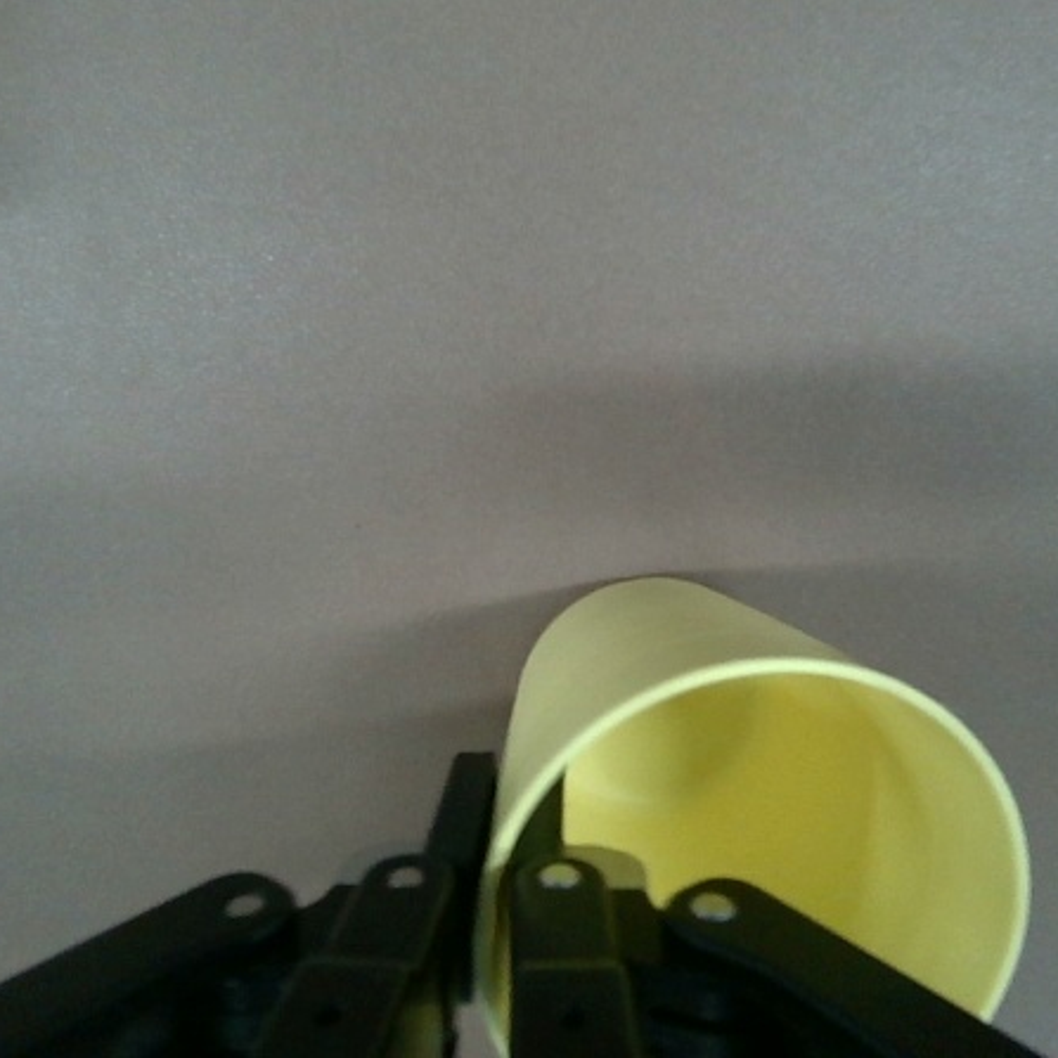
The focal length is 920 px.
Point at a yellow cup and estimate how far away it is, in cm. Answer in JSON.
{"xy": [723, 749], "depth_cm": 20.4}
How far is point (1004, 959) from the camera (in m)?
0.134
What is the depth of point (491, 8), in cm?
18.0
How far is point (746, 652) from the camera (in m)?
0.130
